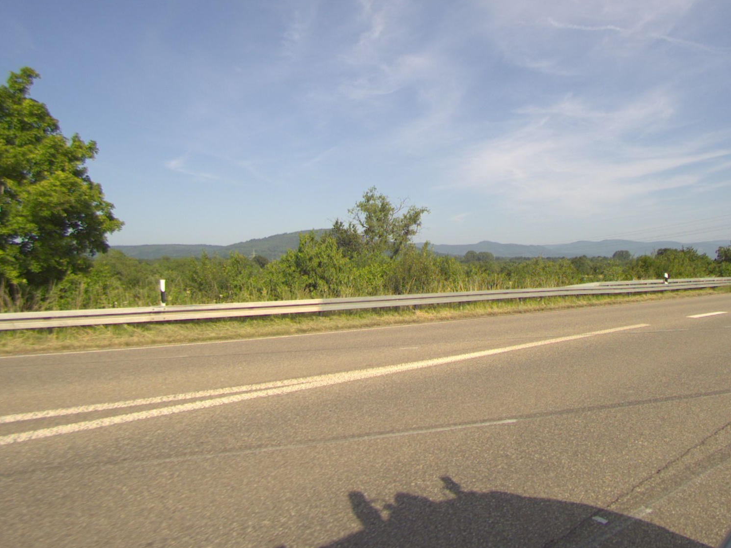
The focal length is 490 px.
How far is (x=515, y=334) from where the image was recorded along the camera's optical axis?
10.2m

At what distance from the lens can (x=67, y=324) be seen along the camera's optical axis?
9828mm

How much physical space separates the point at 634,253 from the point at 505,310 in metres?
30.2

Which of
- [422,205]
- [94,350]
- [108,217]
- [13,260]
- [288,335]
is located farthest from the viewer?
[422,205]

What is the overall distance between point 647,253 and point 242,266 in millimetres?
33306

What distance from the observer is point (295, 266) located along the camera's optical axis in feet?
75.9

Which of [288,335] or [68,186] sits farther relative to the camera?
[68,186]

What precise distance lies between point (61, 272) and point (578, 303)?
17936mm

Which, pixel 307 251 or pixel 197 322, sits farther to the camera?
pixel 307 251

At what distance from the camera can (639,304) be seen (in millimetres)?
19191

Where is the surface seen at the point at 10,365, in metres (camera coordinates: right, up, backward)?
(-5.50, -1.36, -7.75)

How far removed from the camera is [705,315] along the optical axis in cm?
1424

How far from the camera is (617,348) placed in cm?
847

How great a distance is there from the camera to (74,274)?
1609 centimetres

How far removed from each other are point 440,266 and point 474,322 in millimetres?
9208

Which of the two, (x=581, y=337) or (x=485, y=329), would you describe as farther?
(x=485, y=329)

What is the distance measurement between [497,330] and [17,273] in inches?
574

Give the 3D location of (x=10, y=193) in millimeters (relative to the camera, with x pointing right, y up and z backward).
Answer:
(-9462, 2077, -13237)

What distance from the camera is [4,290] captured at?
15.3 meters

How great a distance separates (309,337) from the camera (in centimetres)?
1046

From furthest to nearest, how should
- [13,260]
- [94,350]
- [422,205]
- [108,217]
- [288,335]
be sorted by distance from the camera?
[422,205] > [108,217] > [13,260] > [288,335] > [94,350]

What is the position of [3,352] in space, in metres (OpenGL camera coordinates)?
(-6.54, -1.36, -9.06)

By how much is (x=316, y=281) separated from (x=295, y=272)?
1152 mm
